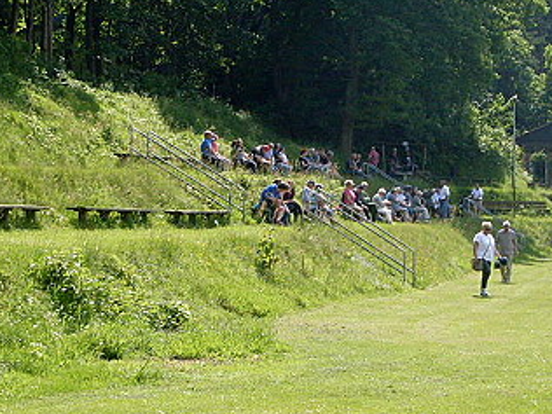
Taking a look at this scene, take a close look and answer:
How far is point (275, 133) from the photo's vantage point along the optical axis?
54021mm

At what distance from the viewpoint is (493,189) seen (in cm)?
6698

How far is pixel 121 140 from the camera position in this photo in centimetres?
3649

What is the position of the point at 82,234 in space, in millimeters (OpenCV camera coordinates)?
(-3793, 547, 24148)

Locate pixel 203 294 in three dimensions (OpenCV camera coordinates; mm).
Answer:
(-1341, 1617, 22727)

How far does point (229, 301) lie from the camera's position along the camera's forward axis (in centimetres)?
2304

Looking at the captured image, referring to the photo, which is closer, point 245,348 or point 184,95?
point 245,348

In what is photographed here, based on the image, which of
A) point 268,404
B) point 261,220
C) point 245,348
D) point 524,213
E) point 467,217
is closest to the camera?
point 268,404

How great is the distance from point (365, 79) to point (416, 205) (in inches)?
478

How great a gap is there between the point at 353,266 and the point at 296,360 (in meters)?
13.9

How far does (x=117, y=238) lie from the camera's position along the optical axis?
76.6 ft

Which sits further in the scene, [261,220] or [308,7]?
[308,7]

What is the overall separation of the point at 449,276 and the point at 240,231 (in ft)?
35.9

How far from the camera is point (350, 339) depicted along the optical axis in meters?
19.9

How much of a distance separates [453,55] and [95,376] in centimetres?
4218

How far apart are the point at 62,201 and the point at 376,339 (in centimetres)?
1032

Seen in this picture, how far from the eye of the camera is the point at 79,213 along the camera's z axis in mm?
26984

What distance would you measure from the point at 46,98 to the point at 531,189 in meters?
43.9

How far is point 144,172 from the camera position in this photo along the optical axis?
3242 cm

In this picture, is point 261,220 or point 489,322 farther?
point 261,220

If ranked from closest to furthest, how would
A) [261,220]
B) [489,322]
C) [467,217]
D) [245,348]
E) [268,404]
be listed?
[268,404] < [245,348] < [489,322] < [261,220] < [467,217]

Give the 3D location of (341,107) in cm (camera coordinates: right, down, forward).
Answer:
(314, -478, 5839)

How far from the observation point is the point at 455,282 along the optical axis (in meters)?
35.9
